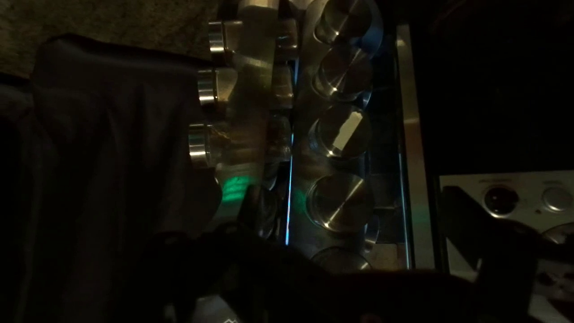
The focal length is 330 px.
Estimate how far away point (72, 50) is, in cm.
45.0
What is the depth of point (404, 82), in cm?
29.7
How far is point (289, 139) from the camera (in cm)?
29.8
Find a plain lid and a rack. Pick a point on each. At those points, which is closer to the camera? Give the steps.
Plain lid: pixel (342, 202), depth ~ 23.8 cm
Rack: pixel (304, 172), depth ~ 27.6 cm
Comparison: 23.8 < 27.6
Answer: plain lid
